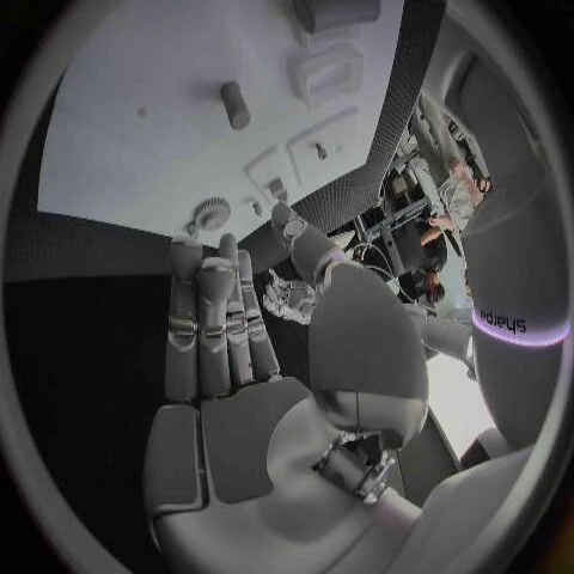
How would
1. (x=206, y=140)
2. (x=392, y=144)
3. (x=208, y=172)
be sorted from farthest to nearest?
(x=392, y=144) → (x=208, y=172) → (x=206, y=140)

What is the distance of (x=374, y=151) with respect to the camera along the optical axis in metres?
0.270

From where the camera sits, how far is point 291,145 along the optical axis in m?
0.191

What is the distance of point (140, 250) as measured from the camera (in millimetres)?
214

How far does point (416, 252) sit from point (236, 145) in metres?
1.431

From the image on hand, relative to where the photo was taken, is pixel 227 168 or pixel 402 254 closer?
pixel 227 168

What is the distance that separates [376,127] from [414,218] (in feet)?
4.394

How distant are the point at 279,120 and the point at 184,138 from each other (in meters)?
0.105

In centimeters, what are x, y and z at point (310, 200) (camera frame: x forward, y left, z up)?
(37.0, -6.7, 16.8)

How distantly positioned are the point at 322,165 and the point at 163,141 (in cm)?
24.9

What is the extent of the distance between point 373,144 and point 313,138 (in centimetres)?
16.2

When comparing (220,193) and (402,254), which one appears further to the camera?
(402,254)

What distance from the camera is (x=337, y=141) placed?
8.26 inches

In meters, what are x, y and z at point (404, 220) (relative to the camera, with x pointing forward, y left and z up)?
(1.092, -1.036, 0.443)

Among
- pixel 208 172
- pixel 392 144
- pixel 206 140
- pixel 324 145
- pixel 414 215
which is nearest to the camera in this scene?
pixel 206 140

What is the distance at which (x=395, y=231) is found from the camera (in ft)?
3.725

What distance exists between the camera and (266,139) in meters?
0.167

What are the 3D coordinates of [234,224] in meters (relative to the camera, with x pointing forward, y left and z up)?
(0.311, 0.098, 0.101)

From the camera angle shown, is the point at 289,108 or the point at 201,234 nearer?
the point at 289,108

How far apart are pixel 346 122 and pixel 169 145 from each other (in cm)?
22.8

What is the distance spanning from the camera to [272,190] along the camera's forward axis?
0.239 m

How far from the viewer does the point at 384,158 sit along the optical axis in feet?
1.007

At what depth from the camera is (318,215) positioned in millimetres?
480
